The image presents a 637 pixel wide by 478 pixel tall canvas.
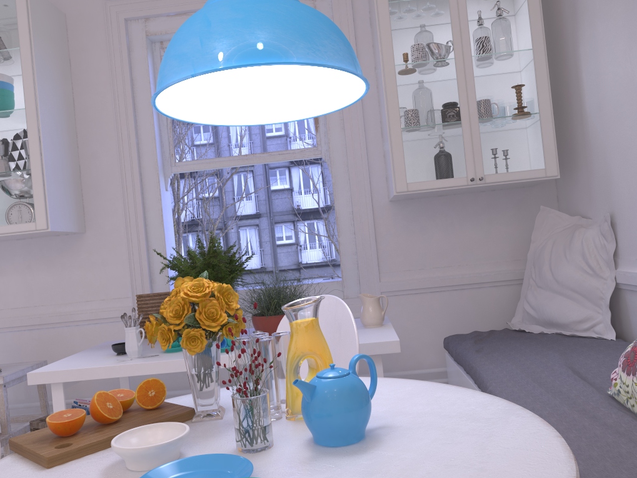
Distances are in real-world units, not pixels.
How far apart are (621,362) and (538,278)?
4.48ft

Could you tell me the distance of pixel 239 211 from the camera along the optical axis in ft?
21.7

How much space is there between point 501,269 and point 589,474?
2.05 m

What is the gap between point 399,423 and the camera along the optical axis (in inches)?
45.4

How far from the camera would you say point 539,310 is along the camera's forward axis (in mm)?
2729

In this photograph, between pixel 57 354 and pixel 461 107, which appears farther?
pixel 57 354

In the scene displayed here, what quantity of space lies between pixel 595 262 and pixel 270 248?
4427 millimetres

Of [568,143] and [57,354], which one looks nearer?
[568,143]

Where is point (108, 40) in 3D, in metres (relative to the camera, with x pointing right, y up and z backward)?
(-1.24, 1.17, -3.27)

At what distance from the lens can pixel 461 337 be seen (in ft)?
9.28

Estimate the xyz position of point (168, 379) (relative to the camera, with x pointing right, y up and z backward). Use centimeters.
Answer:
(-88, -82, -325)

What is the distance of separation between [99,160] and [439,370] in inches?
91.2

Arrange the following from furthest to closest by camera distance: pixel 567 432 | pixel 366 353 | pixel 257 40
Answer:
pixel 366 353
pixel 567 432
pixel 257 40

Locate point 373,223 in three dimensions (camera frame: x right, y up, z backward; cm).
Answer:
(31, 9, -317)

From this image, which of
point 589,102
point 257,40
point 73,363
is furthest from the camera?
point 589,102

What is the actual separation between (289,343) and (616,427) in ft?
2.82

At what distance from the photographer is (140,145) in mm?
3310

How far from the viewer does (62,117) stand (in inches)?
124

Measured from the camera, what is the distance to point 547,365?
6.82ft

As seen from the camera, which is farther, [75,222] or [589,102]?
[75,222]

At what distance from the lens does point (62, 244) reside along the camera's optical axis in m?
3.29

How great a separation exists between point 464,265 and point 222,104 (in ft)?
6.33

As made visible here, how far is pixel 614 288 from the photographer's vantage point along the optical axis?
255 centimetres
